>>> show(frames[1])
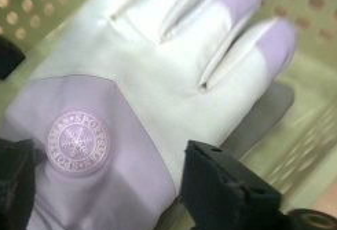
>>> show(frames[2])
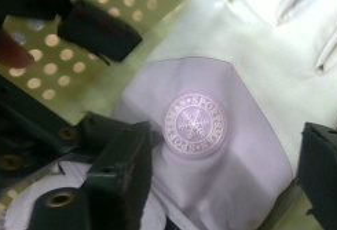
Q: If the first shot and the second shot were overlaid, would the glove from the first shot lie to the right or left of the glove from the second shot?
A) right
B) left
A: B
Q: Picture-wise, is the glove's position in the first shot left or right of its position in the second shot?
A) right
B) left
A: B
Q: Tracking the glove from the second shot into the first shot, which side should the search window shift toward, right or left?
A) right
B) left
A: B
